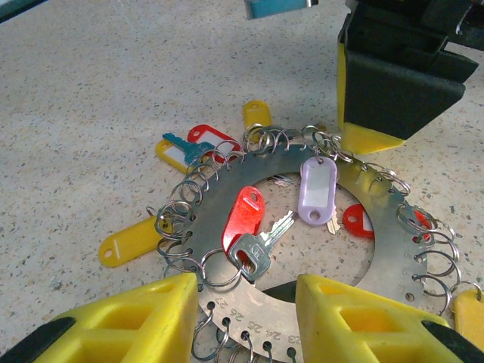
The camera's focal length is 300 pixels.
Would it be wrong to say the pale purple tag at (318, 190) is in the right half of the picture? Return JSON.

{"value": "no"}

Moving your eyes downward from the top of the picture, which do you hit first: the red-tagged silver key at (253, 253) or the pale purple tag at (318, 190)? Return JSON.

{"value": "the pale purple tag"}

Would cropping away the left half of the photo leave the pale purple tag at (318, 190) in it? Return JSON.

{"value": "yes"}

